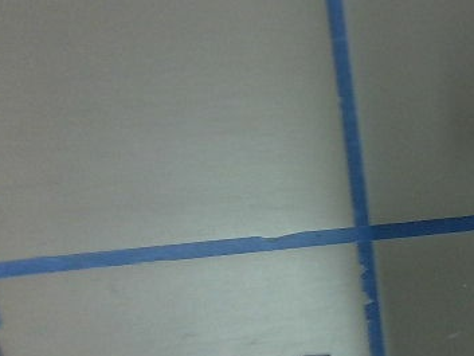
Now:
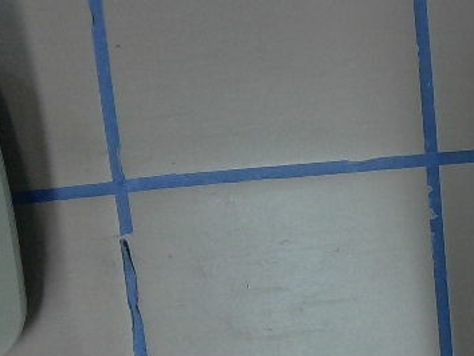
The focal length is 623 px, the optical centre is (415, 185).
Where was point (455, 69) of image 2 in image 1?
[390, 125]
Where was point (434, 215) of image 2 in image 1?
[369, 300]
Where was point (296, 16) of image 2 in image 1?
[190, 64]
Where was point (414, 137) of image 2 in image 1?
[340, 207]
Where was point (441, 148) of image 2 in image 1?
[373, 220]
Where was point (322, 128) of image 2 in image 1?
[229, 199]
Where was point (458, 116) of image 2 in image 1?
[394, 181]
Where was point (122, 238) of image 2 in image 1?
out of view
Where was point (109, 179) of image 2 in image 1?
out of view
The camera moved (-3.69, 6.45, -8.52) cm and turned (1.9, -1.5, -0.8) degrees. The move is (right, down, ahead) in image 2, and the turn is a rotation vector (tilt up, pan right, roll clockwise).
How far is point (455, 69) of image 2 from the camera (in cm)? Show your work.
Match in image 1: (390, 125)
Lens distortion: small
Corrected for the turn = (390, 125) rotated by (-1.9, 1.5, 0.8) degrees = (407, 146)
Parallax in y = 146 - 69 = 77 px
Pixels from centre = 146 - 185 = -39 px
Depth = (focal length · move down - pixels from centre · move ahead) / parallax = (623 · 6.45 - (-39) · (-8.52)) / 77 = (4018.35 - 332.28) / 77 = 3686.07 / 77 = 47.9 cm
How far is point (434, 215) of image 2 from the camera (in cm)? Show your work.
Match in image 1: (369, 300)
Lens distortion: small
Corrected for the turn = (369, 300) rotated by (-1.9, 1.5, 0.8) degrees = (383, 321)
Parallax in y = 321 - 215 = 106 px
Pixels from centre = 321 - 185 = 136 px
Depth = (focal length · move down - pixels from centre · move ahead) / parallax = (623 · 6.45 - 136 · (-8.52)) / 106 = (4018.35 - (-1158.72)) / 106 = 5177.07 / 106 = 48.8 cm
